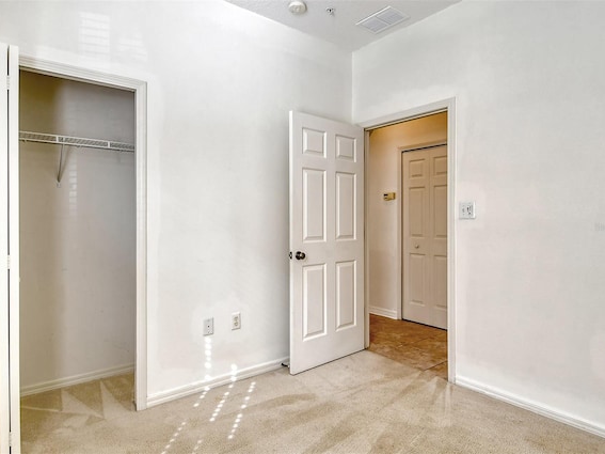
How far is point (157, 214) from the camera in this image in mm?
2425

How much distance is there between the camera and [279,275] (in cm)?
308

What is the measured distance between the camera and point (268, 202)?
3003 mm

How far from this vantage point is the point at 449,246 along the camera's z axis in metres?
2.84

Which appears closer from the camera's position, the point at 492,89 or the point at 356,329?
the point at 492,89

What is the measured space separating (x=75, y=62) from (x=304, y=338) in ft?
7.75

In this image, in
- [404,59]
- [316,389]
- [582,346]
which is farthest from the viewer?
[404,59]

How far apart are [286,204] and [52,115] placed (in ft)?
5.87

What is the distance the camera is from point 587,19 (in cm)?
222

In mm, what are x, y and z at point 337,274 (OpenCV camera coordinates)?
(291, 392, 3215)

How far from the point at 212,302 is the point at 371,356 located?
1.50m

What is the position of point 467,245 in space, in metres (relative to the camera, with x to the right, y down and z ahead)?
(1.16, 0.13, 2.75)

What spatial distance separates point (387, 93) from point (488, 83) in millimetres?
841

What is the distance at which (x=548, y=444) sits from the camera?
206cm

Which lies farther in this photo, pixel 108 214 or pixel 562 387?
pixel 108 214

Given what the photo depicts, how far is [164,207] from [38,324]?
1.26 m

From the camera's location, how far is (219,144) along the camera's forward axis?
271cm

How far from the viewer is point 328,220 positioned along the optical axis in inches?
123

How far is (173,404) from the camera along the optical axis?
2433 millimetres

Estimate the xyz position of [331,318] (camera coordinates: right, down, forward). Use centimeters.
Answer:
(23, 75, 317)

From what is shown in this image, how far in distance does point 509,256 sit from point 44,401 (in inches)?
125

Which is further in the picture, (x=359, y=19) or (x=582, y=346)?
(x=359, y=19)

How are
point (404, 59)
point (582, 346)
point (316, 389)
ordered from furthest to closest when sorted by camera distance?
point (404, 59), point (316, 389), point (582, 346)
